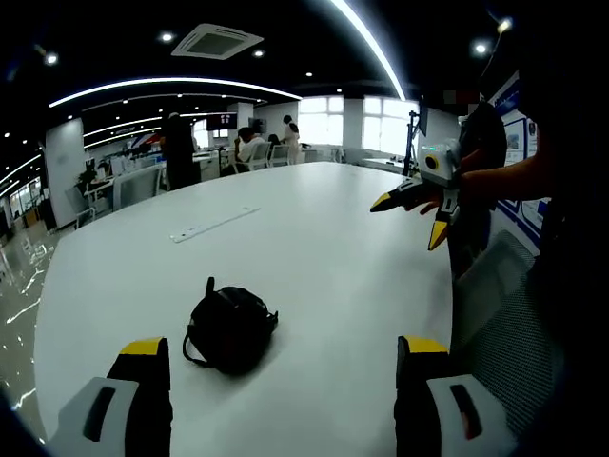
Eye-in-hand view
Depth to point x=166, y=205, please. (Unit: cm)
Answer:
68.5 cm
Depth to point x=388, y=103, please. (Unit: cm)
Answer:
422.9 cm
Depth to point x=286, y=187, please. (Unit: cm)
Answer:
91.7 cm
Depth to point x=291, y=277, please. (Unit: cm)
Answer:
34.1 cm
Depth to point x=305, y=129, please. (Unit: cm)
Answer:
602.8 cm
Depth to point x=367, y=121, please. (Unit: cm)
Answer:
472.9 cm
